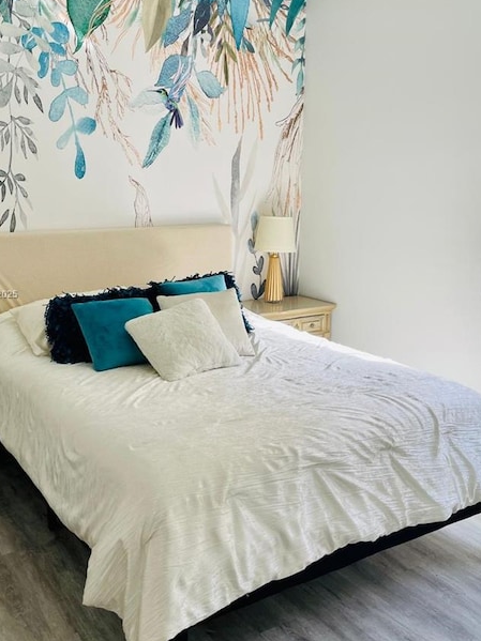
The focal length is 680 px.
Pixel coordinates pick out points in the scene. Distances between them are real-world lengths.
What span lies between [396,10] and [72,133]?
1.99 metres

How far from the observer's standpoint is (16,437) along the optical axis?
2846 millimetres

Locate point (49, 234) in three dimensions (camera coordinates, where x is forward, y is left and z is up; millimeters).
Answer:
(3688, 1052, 473)

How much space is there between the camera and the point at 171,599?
6.14ft

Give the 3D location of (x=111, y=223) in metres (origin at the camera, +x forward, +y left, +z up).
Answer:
(4.01, 0.77, 0.58)

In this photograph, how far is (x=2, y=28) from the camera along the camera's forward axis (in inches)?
136

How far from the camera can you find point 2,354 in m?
3.21

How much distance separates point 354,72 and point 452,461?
2672 mm

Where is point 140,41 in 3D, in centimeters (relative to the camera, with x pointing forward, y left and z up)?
(389, 58, 164)

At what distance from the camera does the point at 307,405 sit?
2.54m

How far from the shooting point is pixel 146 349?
3012 millimetres

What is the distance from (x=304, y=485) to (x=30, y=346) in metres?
1.68

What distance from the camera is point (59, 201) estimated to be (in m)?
3.81

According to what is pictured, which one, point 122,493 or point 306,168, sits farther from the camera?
point 306,168

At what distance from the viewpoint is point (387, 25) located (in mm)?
3932

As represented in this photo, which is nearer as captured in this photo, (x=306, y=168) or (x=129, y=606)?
(x=129, y=606)

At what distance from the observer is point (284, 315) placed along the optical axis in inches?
170

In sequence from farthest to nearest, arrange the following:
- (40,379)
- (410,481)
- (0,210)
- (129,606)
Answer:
1. (0,210)
2. (40,379)
3. (410,481)
4. (129,606)

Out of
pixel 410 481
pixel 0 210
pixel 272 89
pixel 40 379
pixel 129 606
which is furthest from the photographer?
pixel 272 89

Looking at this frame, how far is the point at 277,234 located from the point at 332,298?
596 mm

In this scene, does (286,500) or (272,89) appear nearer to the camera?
(286,500)

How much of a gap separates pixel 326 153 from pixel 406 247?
36.7 inches

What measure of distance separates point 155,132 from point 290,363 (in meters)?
1.78
